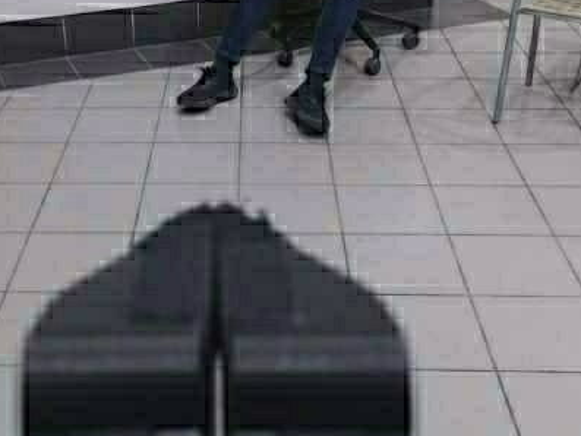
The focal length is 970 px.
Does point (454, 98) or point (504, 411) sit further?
point (454, 98)

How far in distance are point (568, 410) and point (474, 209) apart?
767mm

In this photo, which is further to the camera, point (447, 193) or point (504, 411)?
point (447, 193)

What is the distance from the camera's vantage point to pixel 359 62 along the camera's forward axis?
3465 mm

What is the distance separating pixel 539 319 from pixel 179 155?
116.3 cm

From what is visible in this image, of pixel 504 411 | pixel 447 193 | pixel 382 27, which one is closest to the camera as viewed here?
pixel 504 411

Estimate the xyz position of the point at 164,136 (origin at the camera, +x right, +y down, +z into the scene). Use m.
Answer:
(-0.384, -0.249, 2.942)

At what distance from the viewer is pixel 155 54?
3.494m

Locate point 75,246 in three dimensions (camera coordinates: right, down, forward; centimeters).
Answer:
(-54.1, 7.2, 241.6)

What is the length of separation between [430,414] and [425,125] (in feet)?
4.304

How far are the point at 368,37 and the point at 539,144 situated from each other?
0.783m

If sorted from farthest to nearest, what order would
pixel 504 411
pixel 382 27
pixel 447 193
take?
1. pixel 382 27
2. pixel 447 193
3. pixel 504 411

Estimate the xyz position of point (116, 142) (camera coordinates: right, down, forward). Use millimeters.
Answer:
(-526, -228, 2902)

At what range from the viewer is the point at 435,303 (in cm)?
222.5

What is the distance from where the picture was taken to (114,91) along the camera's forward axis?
3223mm

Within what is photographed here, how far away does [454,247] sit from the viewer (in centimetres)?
242.4

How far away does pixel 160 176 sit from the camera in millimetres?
2727

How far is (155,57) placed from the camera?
3.470m

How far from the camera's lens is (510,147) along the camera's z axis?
290.9cm

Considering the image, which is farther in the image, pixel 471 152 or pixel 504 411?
pixel 471 152

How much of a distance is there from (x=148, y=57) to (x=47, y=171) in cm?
86.5

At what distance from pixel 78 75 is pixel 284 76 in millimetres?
718

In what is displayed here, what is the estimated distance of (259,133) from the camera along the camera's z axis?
9.726 feet
